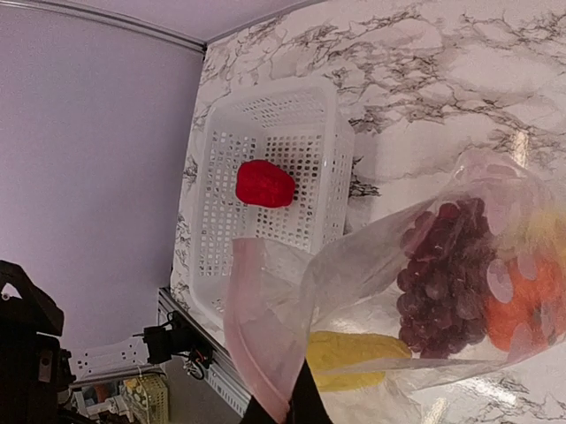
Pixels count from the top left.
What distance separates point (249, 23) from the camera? The distance between the lens and point (249, 23) is 59.4 cm.
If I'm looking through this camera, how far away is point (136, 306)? Point (136, 306) lies at roughly 81.5 cm from the camera.
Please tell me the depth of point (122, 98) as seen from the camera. Point (122, 98) appears at a camera distance of 69.1 cm.
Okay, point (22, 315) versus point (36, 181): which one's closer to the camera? Between point (22, 315) and point (36, 181), the one closer to the camera is point (22, 315).
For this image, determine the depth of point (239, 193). Point (239, 193) sits 45.9 cm from the camera.
